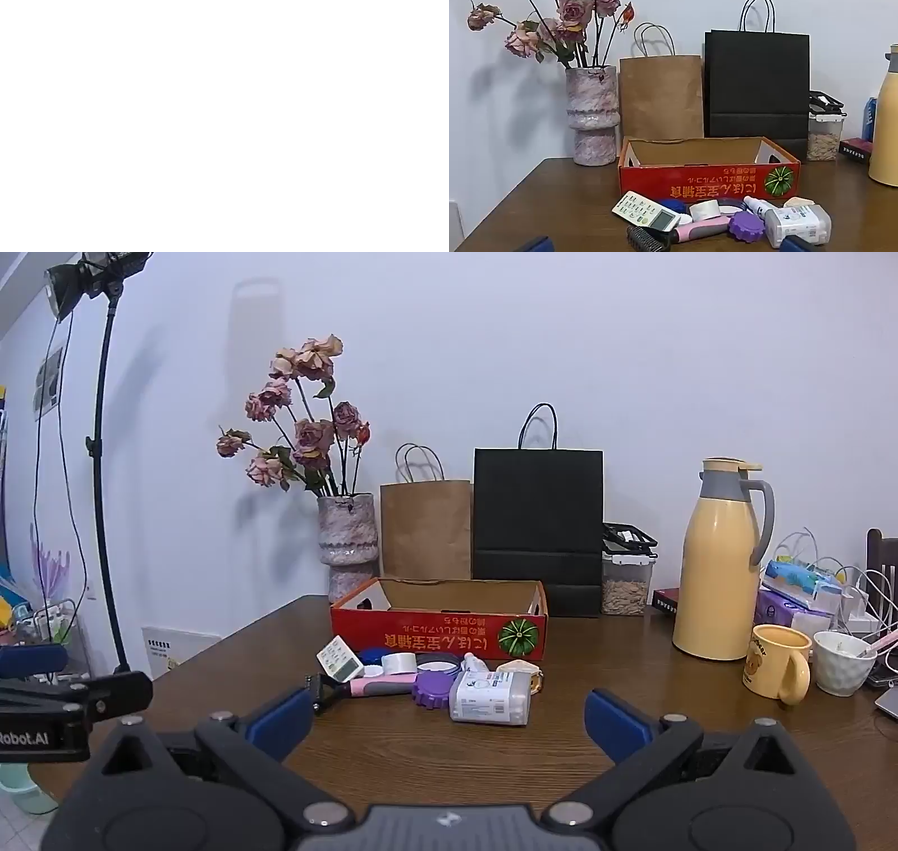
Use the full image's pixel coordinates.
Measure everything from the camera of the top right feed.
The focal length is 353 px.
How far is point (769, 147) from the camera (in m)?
0.788
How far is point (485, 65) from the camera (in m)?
0.903
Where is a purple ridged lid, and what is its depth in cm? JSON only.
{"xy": [746, 227], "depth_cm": 48.1}
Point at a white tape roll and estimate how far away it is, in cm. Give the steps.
Pixel: (705, 210)
Edges: (690, 214), (718, 206)
Apparent size = √((718 − 690)² + (214 − 206)²) = 29 px
True size ≈ 4.4 cm
Distance = focal length × true size ÷ apparent size = 353 × 4.4 ÷ 29 = 53.6 cm
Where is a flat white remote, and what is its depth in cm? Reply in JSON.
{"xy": [646, 211], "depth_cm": 54.3}
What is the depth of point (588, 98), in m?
0.806
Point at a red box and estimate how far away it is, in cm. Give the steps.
Pixel: (710, 179)
Edges: (618, 170), (800, 170)
Apparent size = 800 − 618 = 182 px
True size ≈ 33.3 cm
Distance = focal length × true size ÷ apparent size = 353 × 33.3 ÷ 182 = 64.6 cm
